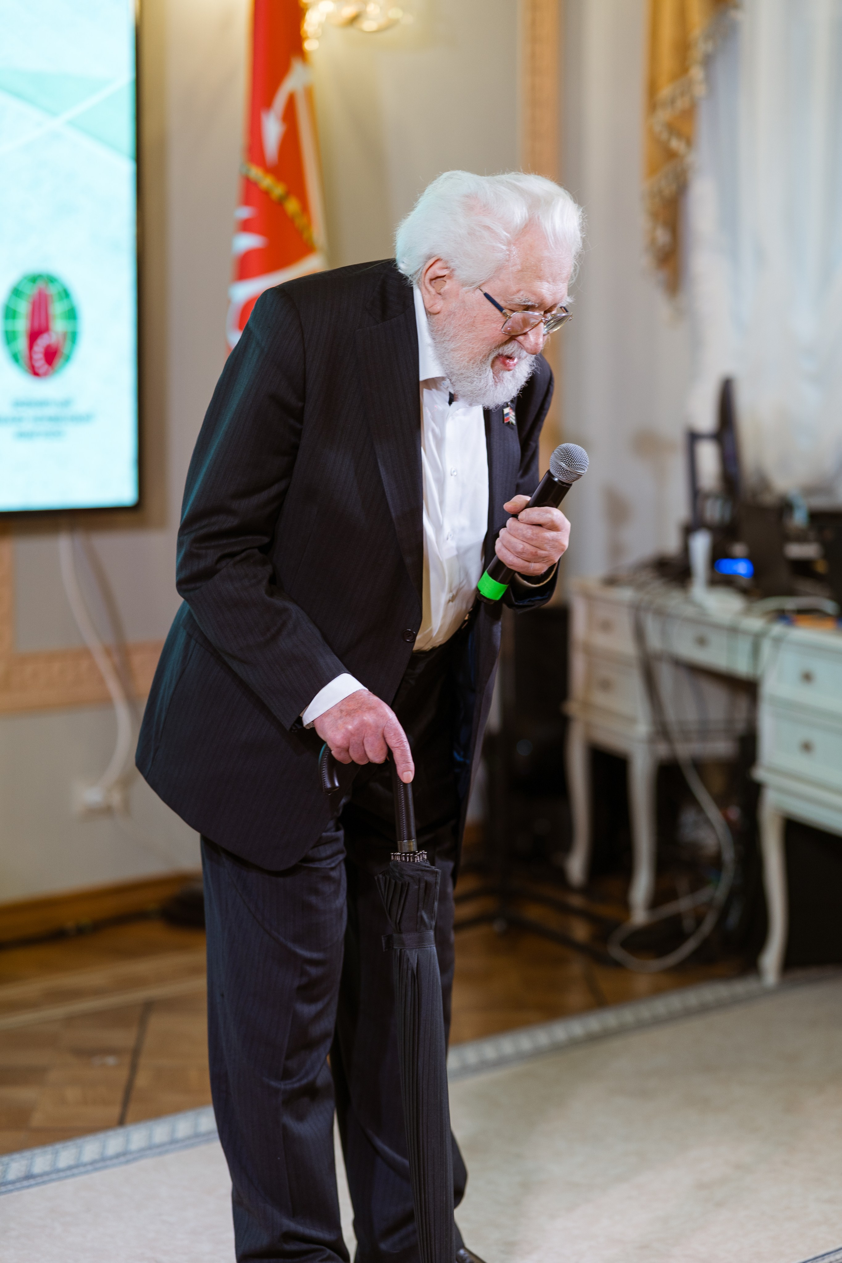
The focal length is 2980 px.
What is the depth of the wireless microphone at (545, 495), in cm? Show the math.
Edges: (580, 446), (479, 598)
True span across the view ≈ 24.2 cm
Apparent span = sqrt((580 - 479)^2 + (598 - 446)^2) = 182 px
Depth = focal length * true span / apparent span = 2980 * 24.2 / 182 = 396.2 cm
